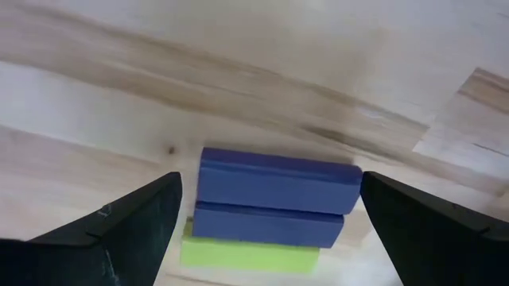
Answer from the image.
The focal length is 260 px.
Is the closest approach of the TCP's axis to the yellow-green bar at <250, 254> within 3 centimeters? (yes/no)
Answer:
No
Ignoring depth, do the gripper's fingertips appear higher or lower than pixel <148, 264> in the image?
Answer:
Higher
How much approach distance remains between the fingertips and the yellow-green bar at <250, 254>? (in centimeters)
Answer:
1.6 centimeters
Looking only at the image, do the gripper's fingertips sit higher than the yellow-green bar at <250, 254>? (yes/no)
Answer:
Yes
